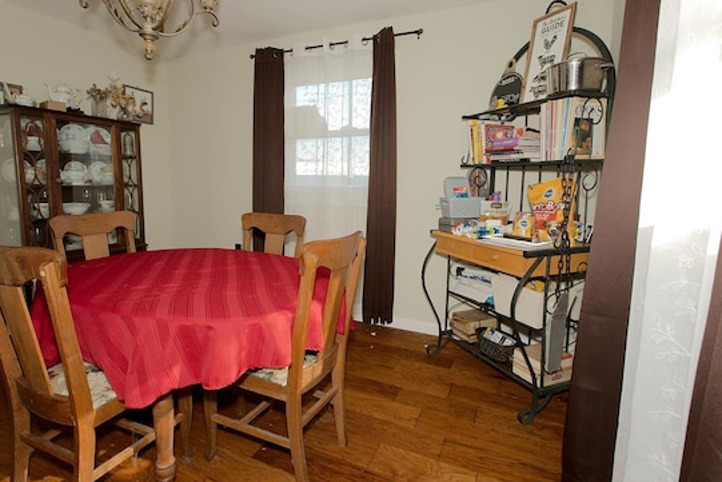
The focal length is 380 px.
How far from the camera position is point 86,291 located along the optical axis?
131 centimetres

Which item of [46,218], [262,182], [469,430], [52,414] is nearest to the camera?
[52,414]

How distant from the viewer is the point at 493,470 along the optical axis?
1.59 meters

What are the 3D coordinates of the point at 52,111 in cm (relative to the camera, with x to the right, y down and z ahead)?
(-203, -85, 236)

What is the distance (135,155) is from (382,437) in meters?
2.77

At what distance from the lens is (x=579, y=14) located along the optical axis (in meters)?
2.39

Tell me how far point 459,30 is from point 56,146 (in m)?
2.83

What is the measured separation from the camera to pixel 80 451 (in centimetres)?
110

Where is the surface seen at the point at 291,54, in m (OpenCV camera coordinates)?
(-0.56, -1.50, 2.98)

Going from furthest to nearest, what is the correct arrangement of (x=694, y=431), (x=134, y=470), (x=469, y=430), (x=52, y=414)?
(x=469, y=430), (x=134, y=470), (x=52, y=414), (x=694, y=431)

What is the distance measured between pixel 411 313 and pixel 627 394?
188cm

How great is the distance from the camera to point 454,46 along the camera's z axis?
2.64 meters

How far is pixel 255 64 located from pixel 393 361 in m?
2.56

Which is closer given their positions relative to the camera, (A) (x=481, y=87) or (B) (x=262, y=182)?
(A) (x=481, y=87)

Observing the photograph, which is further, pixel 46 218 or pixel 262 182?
pixel 262 182

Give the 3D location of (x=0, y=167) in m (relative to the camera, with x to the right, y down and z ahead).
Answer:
(-2.38, -0.49, 2.35)

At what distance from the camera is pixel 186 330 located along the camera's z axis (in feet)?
3.70

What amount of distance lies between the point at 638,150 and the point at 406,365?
1741 millimetres

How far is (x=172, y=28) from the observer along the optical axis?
2.80 meters

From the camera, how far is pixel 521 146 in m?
2.15

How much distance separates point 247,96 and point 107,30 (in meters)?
1.18

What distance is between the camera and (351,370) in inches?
93.0

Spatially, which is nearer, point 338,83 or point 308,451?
point 308,451
